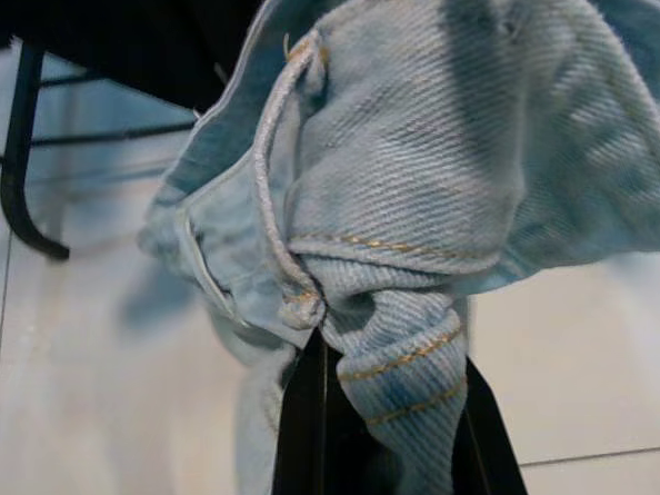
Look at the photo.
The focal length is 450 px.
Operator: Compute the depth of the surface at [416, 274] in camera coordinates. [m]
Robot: 0.064 metres
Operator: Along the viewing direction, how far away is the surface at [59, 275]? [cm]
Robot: 73.7 centimetres
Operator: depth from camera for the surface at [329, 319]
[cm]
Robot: 7.1 centimetres
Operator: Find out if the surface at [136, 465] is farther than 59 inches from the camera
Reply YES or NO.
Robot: NO
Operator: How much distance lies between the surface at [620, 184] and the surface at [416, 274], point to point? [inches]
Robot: 1.5 inches
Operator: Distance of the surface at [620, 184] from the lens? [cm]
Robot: 7.1 centimetres
